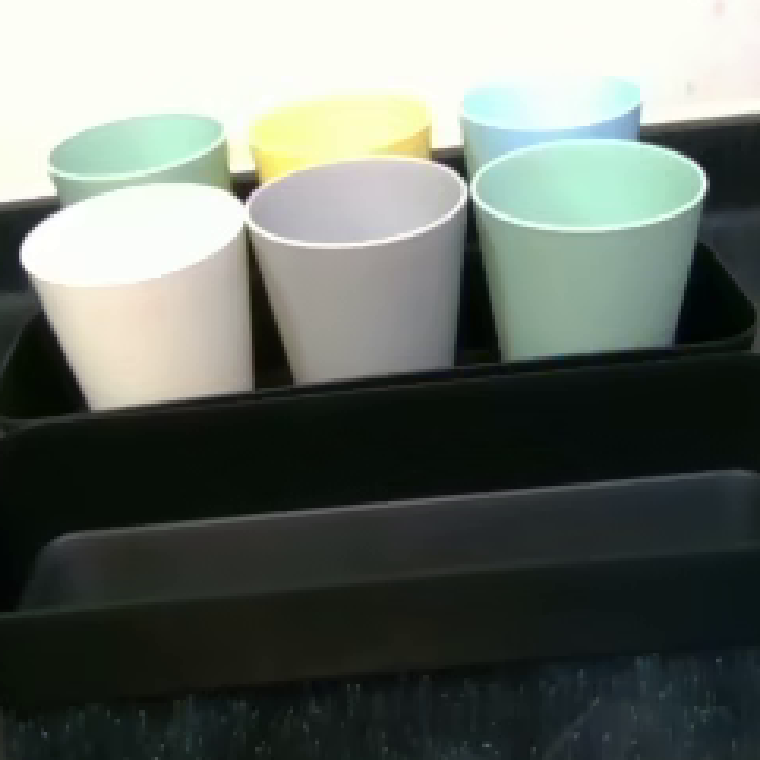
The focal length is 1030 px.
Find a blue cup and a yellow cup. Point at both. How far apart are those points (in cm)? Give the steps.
Blue cup: at (502, 105), depth ≈ 41.4 cm
Yellow cup: at (329, 127), depth ≈ 41.1 cm
Offset across the image ≈ 7.1 cm
Depth offset = 41.4 - 41.1 = 0.3 cm
Straight-line distance = √(offset across the image² + depth offset²) = √(7.1² + 0.3²) = 7.1 cm
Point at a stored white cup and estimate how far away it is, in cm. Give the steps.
Position in the image: (146, 234)
Edges: (46, 307), (246, 281)
Size in the image = √((246 - 46)² + (307 - 281)²) = 202 px
Actual size ≈ 6.4 cm
Distance = focal length · actual size / size in the image = 1030 · 6.4 / 202 = 32.6 cm
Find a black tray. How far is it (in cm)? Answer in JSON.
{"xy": [622, 506], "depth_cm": 32.8}
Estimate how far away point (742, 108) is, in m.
0.48
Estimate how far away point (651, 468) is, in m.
0.34
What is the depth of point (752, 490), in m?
0.33
